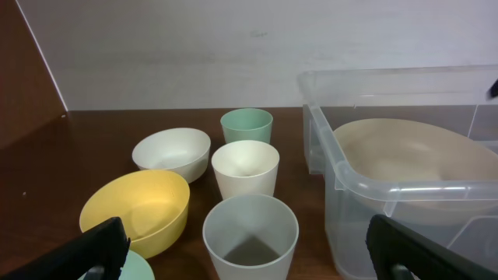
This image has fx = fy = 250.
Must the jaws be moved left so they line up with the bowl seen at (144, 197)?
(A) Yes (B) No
(A) Yes
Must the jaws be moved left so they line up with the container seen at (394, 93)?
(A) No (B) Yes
(A) No
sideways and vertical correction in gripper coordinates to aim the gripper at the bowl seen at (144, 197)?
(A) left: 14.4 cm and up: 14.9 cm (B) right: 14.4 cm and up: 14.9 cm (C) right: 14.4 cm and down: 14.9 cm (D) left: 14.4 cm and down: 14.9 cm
(D) left: 14.4 cm and down: 14.9 cm
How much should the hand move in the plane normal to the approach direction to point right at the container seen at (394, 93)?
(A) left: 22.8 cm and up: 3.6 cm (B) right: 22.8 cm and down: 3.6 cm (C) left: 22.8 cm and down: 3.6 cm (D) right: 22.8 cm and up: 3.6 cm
(B) right: 22.8 cm and down: 3.6 cm
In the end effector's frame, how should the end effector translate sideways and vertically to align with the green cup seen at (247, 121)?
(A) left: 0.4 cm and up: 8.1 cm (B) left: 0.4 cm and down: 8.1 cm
(B) left: 0.4 cm and down: 8.1 cm
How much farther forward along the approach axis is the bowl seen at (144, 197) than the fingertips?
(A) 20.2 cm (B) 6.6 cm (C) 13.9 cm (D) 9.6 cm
(A) 20.2 cm
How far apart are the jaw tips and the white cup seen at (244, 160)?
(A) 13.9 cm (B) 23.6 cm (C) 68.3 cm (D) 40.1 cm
(B) 23.6 cm
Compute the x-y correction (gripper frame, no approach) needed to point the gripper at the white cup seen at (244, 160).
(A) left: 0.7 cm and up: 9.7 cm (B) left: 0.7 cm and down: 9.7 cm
(B) left: 0.7 cm and down: 9.7 cm
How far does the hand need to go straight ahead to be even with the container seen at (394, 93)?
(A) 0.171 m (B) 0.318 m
(B) 0.318 m
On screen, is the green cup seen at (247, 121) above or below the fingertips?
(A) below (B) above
(B) above
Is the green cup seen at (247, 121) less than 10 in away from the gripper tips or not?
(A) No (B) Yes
(A) No
